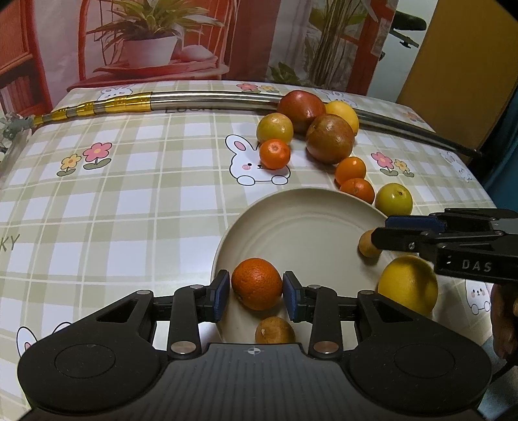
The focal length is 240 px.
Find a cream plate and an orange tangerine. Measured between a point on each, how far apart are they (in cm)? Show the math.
Cream plate: pixel (301, 226), depth ≈ 21.2 cm
Orange tangerine: pixel (256, 283), depth ≈ 13.9 cm
Offset across the image ≈ 5.1 cm
Depth offset = 21.2 - 13.9 = 7.3 cm
Total distance = sqrt(offset across the image^2 + depth offset^2) = sqrt(5.1^2 + 7.3^2) = 8.9 cm
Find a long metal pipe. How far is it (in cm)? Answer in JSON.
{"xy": [210, 100], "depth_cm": 31.3}
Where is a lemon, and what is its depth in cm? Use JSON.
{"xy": [408, 285], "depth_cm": 14.5}
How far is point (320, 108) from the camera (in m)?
0.29
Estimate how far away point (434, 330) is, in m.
0.06
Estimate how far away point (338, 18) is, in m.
0.47
